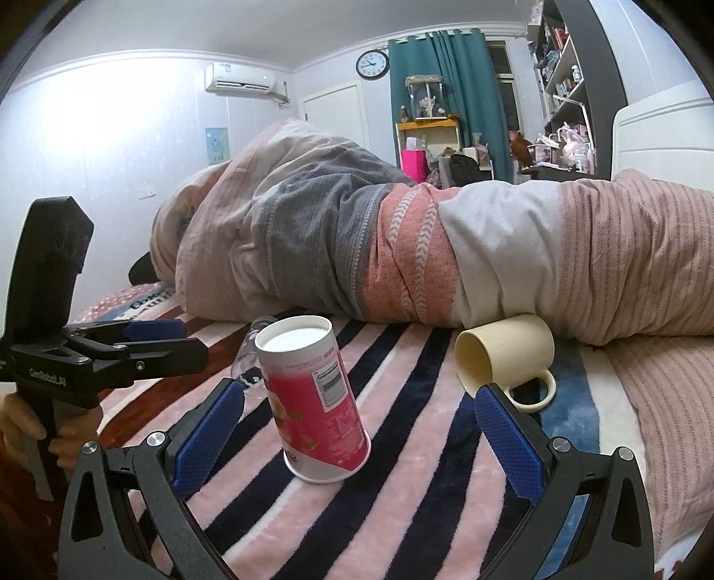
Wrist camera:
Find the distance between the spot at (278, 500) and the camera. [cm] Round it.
18 cm

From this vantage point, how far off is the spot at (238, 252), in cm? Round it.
42 cm

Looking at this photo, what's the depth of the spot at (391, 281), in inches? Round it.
14 in

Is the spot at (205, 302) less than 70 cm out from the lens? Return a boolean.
true

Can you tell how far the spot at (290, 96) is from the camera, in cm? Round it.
283 cm

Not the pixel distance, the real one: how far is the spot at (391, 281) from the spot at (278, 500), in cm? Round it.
28 cm

